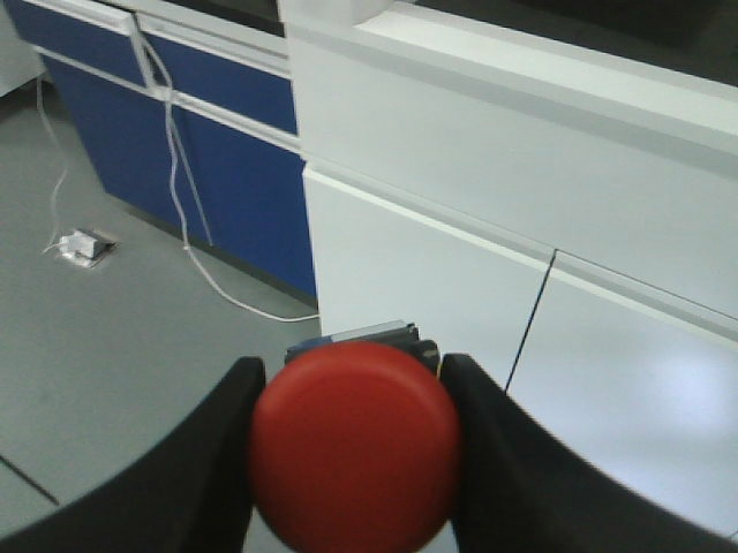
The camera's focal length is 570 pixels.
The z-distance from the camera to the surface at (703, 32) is 59.1 cm.
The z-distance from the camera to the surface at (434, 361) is 13.5 cm.
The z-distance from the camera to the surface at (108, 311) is 141.5 cm.
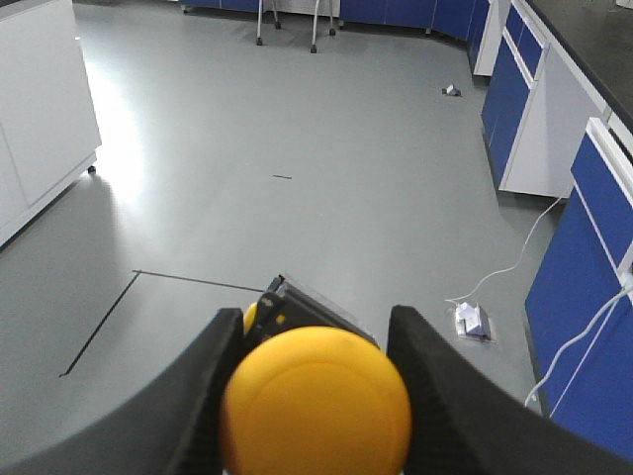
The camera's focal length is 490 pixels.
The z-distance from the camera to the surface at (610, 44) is 152.7 cm.
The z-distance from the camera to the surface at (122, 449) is 6.4 cm.
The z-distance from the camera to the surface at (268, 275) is 169.2 cm.
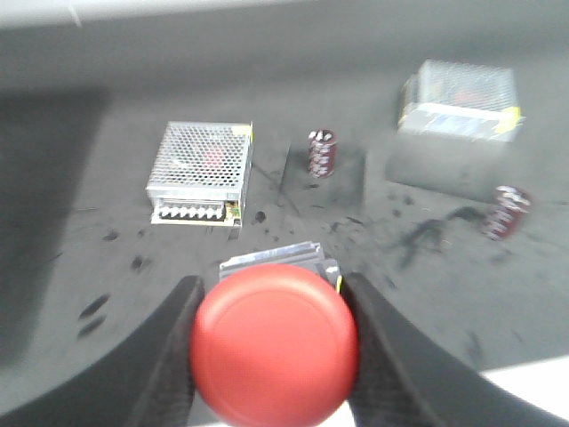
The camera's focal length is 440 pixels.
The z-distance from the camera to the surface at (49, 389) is 35.5 cm.
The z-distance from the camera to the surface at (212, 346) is 9.7 cm.
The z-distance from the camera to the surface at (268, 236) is 45.5 cm.
